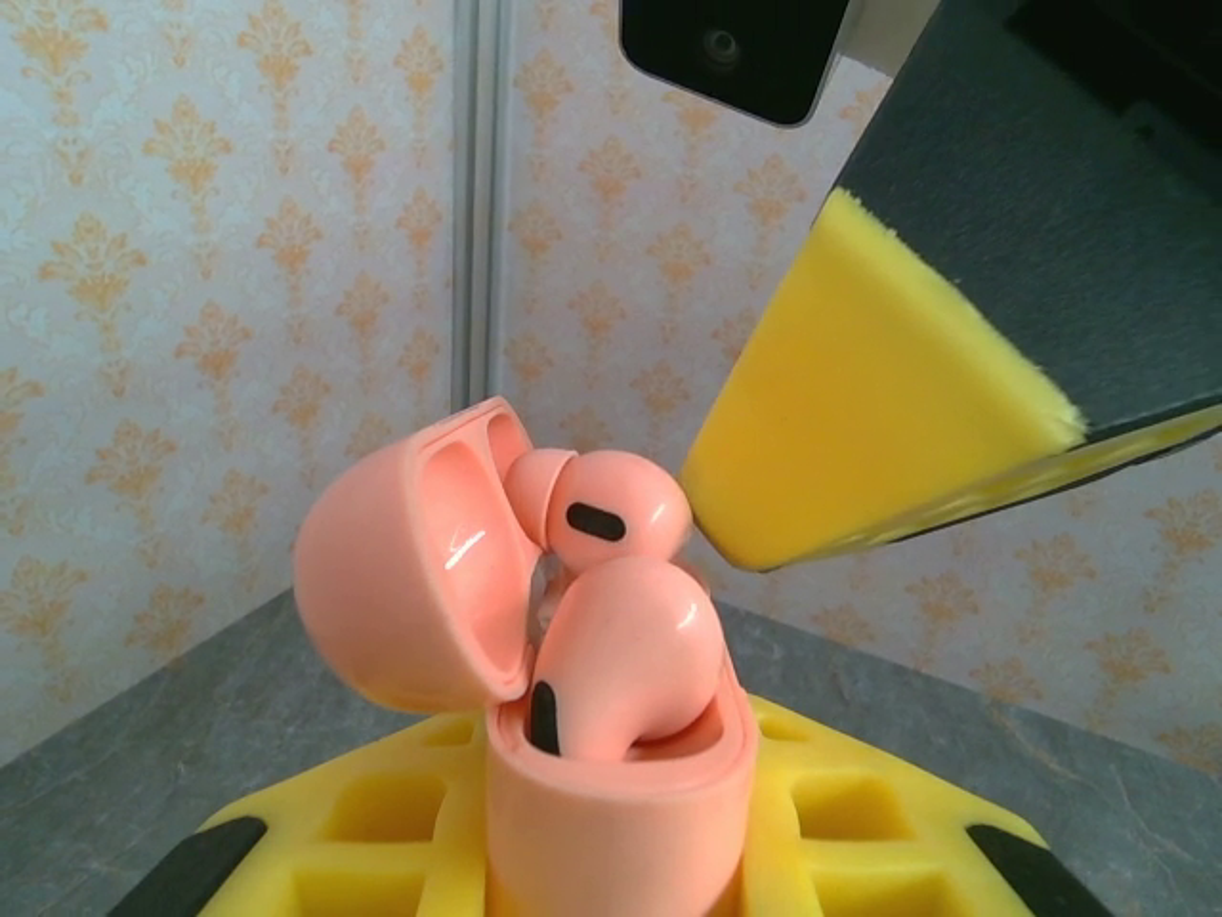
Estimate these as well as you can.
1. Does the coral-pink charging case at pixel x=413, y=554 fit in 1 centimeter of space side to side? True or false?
false
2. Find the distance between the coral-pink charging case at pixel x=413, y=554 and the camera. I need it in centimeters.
5.9
